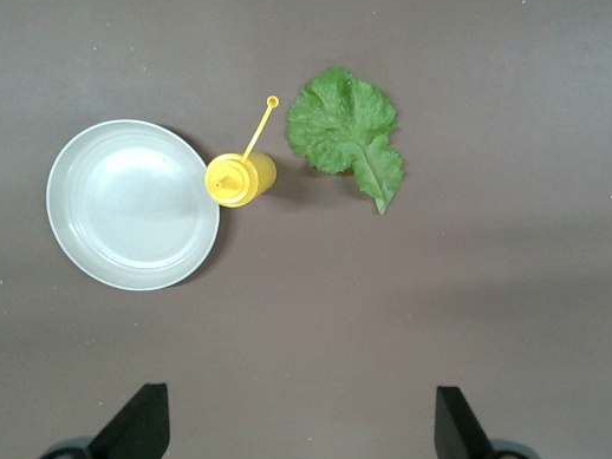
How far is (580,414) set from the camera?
0.57 meters

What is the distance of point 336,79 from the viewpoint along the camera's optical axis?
19.87 inches

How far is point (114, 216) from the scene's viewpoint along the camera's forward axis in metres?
0.56

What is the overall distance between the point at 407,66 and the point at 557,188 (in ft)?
0.75

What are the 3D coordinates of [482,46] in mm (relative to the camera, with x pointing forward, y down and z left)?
(503, -207, -200)

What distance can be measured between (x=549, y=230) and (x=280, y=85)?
1.197 feet

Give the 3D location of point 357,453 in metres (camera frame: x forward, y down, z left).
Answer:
(0.605, 0.300, -0.069)

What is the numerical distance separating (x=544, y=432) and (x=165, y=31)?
686 mm

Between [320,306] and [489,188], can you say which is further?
[320,306]

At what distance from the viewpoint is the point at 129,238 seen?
56.2cm

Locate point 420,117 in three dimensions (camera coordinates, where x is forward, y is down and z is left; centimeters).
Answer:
(52.2, -13.0, -13.3)

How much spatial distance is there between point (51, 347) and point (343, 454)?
40.5cm

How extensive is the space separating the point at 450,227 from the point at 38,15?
20.90 inches

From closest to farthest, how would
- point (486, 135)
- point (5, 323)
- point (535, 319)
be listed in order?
point (486, 135) → point (535, 319) → point (5, 323)

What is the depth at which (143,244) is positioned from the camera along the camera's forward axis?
56.2 cm

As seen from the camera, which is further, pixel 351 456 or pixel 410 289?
pixel 351 456

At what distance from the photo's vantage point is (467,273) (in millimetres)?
550

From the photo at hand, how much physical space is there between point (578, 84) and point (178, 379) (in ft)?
1.99

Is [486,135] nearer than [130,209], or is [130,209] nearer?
[486,135]

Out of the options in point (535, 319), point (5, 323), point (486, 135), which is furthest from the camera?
point (5, 323)

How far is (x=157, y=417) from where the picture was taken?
0.479 feet

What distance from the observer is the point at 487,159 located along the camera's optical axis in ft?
1.72

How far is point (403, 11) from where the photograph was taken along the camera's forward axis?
0.50m
